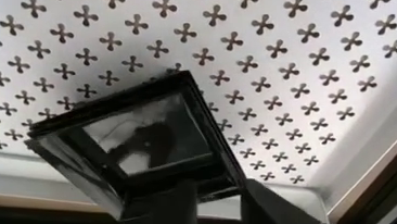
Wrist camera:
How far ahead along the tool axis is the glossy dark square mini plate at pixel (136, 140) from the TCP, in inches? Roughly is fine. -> 1 in
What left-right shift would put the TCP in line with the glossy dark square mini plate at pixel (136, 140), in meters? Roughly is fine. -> left by 0.03 m
